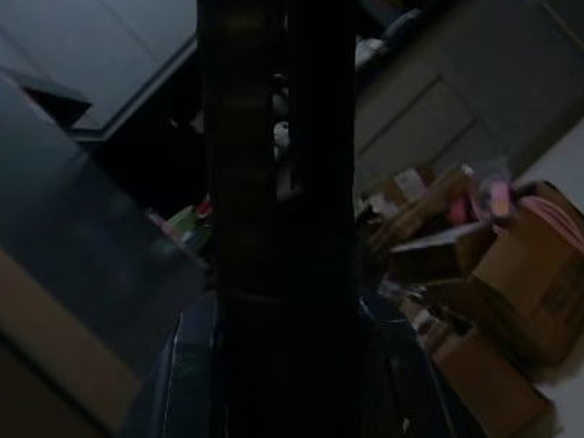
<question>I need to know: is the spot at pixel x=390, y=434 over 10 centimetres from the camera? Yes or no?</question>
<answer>No</answer>
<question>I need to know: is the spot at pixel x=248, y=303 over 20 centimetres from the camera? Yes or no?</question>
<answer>No</answer>
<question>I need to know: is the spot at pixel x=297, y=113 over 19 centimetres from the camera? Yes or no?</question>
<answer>No</answer>
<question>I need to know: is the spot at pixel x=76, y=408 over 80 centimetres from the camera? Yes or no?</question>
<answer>No</answer>
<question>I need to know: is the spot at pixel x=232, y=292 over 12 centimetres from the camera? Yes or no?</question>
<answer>No</answer>
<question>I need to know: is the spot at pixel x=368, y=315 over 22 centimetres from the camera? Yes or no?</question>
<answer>No</answer>
